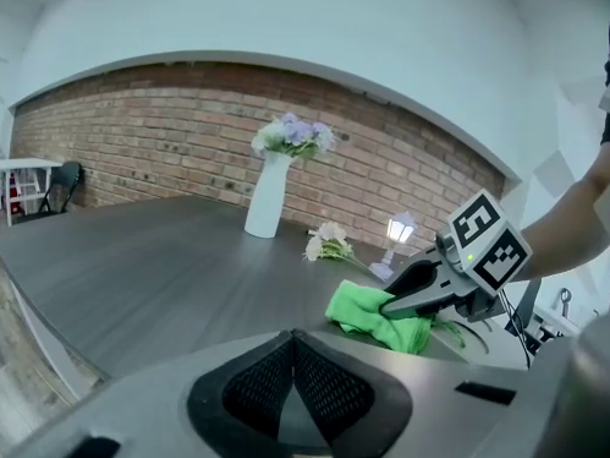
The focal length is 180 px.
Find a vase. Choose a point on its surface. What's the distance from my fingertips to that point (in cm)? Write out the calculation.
Where the fingertips would meet: pixel (297, 323), depth ≈ 11.0 cm
Vase: pixel (268, 200), depth ≈ 49.7 cm
Forward = object depth − fingertip depth = 49.7 − 11.0 = 38.7 cm
Right of the fingertips ≈ -5.3 cm
Down from the fingertips ≈ -15.8 cm
Straight-line distance = √(forward² + right² + down²) = √(38.7² + (-5.3)² + (-15.8)²) = 42.1 cm
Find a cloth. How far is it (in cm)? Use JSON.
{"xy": [355, 307], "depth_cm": 23.1}
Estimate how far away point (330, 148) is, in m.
0.768
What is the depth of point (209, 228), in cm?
46.8
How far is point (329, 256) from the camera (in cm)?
50.5
